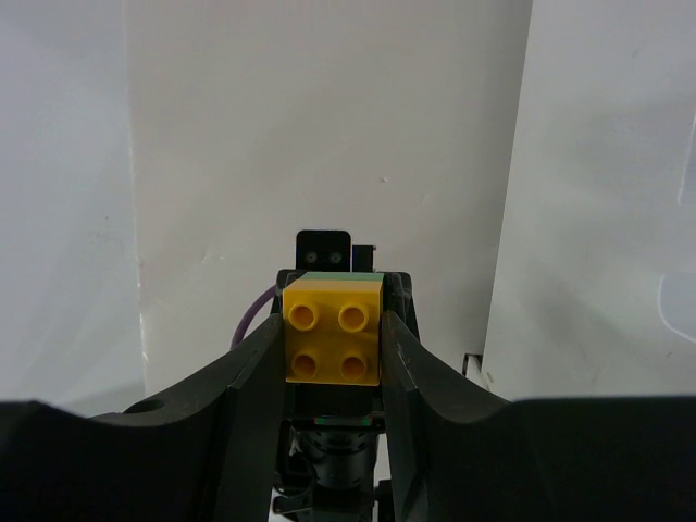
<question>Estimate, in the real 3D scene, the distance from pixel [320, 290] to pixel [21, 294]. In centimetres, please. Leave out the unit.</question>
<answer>83.3</answer>
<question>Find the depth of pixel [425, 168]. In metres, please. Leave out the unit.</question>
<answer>0.640</answer>
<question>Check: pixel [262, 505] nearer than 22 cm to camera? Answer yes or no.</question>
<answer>Yes</answer>
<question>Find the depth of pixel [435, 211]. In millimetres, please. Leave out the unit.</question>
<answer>656</answer>
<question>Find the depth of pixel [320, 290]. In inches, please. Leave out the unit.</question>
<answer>5.4</answer>
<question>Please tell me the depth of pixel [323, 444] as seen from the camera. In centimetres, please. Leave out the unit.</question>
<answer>28.3</answer>
